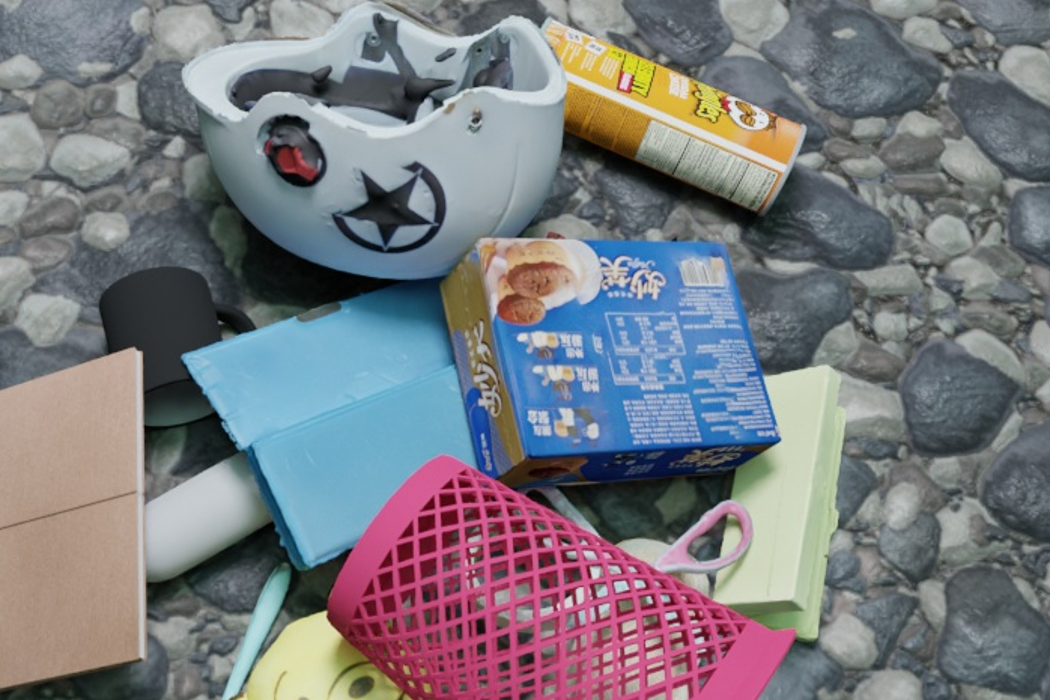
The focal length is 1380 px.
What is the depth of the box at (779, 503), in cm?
98.0
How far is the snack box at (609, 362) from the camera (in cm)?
94.3
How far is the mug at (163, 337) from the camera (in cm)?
96.8
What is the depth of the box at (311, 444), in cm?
93.2
